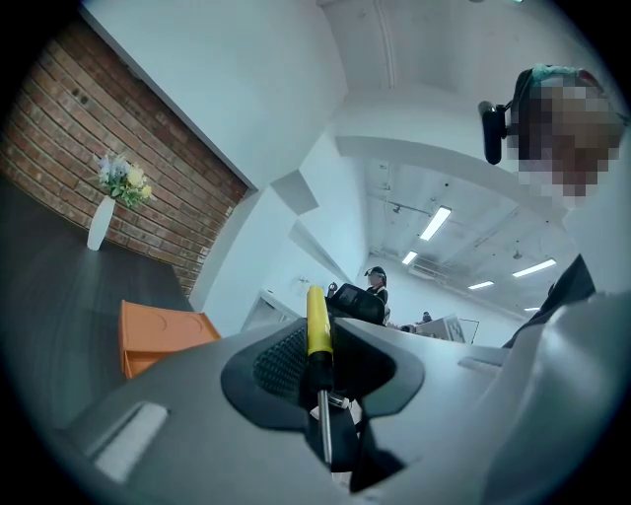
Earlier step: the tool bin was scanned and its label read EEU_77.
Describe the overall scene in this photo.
A fisheye view shows a bright indoor room with white walls, a brick wall on the left and strip lights on the ceiling. A gripper-like device fills the foreground, and a tool lies across it. Décor and furniture stand on the left, and people can be seen on the right and in the background.
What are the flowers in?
The flowers are in a tall white vase.
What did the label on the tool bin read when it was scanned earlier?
EEU_77
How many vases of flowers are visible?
One vase
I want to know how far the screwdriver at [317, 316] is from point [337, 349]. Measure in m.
My estimate is 0.03 metres.
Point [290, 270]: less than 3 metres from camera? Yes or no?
Yes.
